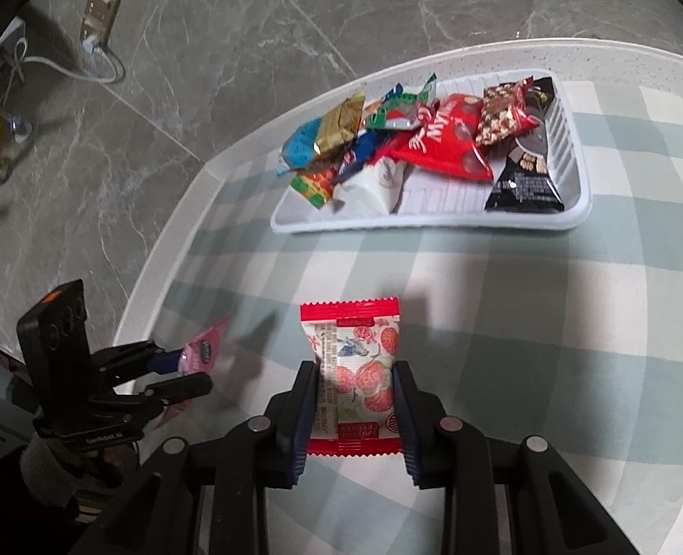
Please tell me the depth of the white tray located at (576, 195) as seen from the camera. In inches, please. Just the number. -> 4.8
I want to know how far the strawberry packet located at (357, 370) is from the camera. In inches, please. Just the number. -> 4.8
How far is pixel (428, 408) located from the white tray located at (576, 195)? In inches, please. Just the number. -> 5.7
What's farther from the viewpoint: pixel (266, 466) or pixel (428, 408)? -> pixel (428, 408)
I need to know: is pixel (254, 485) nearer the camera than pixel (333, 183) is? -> yes
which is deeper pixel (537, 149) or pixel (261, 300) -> pixel (261, 300)
